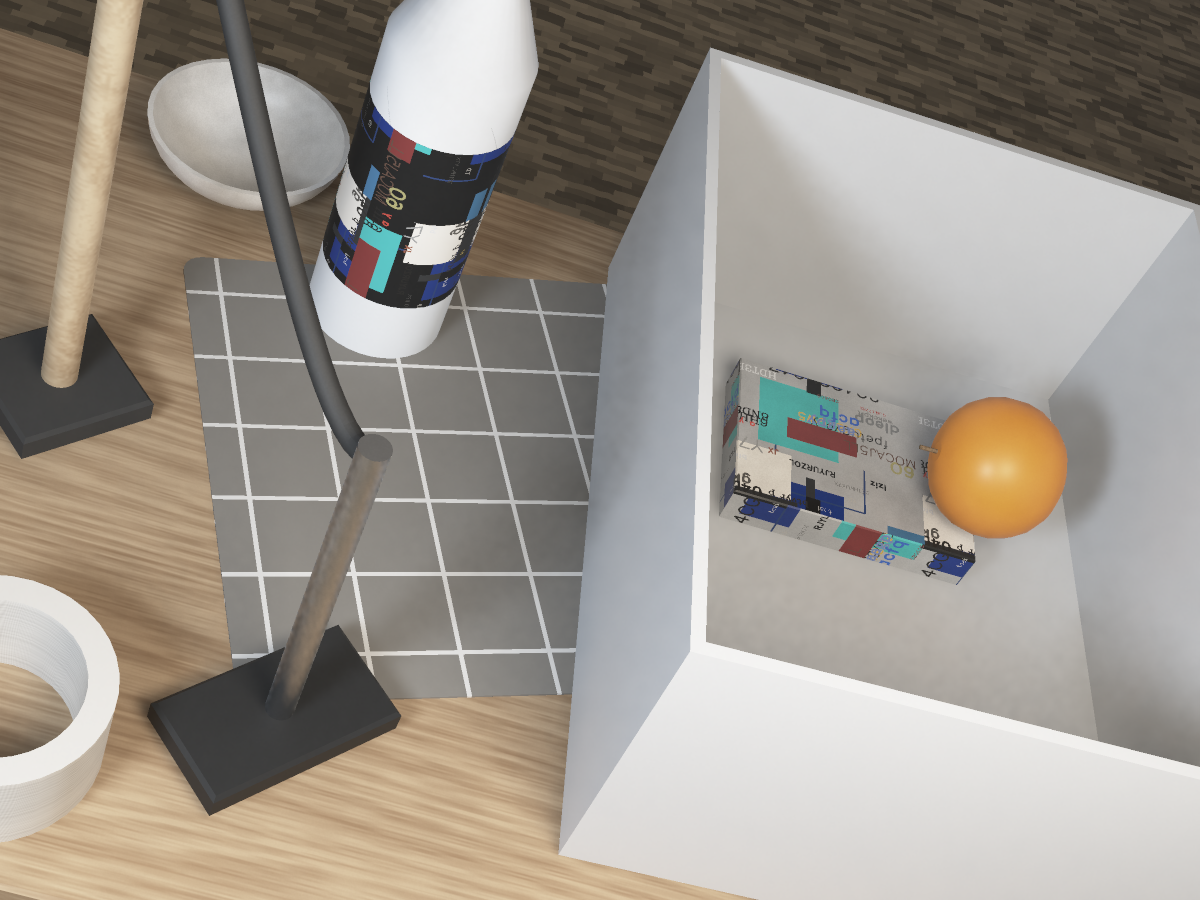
(1) How far back from point (931, 834) is the bowl at (218, 140) along the optical axis (inches)? Tell me briefly.
Solution: Roughly 10 in farther from the camera.
(2) Find the depth of the box at (835, 472). I need it in inches. Tell me briefly.
Solution: The camera is 40 in from the box at (835, 472).
(3) please estimate depth for point (418, 857)
I need it in inches. Tell me briefly.
Solution: It's about 32 in away.
(4) does point (292, 358) exceed 90 in in distance from the camera
Solution: Nope.
(5) Okay, point (721, 622) versus point (661, 669): which one's closer to the camera? Tell me briefly.
Solution: Point (661, 669).
(6) Out of point (1125, 820) and point (1142, 3), which is closer in? Tell me briefly.
Solution: Point (1125, 820), by the look of it.
